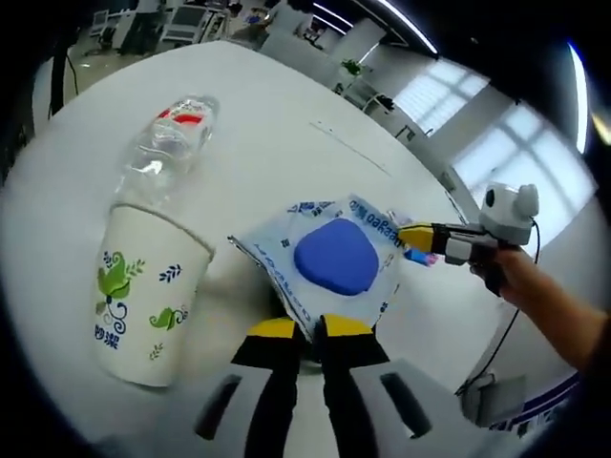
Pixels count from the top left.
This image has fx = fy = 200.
What's the distance from my viewpoint to point 381,114 in millimetres? Just the number.

2808

How far into the scene is point 272,269, counting from the camera in millimetres? Just the number.

122

Is point 315,96 less than 1000 mm from the camera? (Y/N)

Y

Compute the norm of the vector from point 272,269 to point 370,297. In millimetres, please. Just the number.

95

Could you work out the distance between point 315,96 and point 228,99 in millimetres? Just the number.

403

Tell me whether point 370,297 is closer to the camera than point 386,361. (Y/N)

N

Could you estimate how far point 410,90 is from the camera in millimetres? Just the number.

3161

Measure how far point 381,114 and point 386,361 are from each other. In millimetres, please. Just the number.

3541

